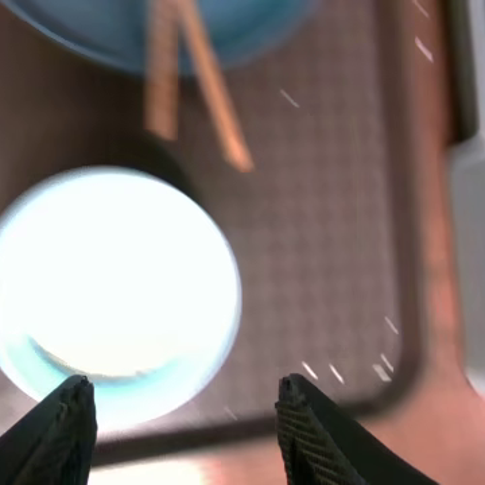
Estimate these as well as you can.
**Question:** Compared with the jaws, is the brown tray at (33, 113) on the left or the right?
**Answer:** left

**Question:** Up or down from the gripper's aim in the wrist cam: how far to the brown tray at (33, 113)? I need it in centimeters. Just the number. Count up as positive.
**Answer:** +2.9

